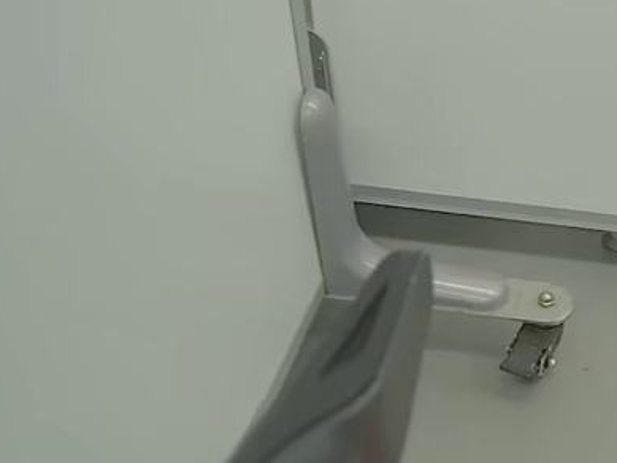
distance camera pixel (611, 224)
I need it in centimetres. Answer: Maybe 69.3cm.
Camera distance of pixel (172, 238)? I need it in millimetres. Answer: I'd estimate 425mm.
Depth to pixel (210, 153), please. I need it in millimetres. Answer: Pixel (210, 153) sits about 451mm away.
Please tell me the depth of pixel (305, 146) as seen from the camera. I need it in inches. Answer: Maybe 22.2in.
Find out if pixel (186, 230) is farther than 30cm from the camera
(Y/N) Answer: Y
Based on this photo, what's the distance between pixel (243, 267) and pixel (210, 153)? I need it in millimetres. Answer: They're about 91mm apart.
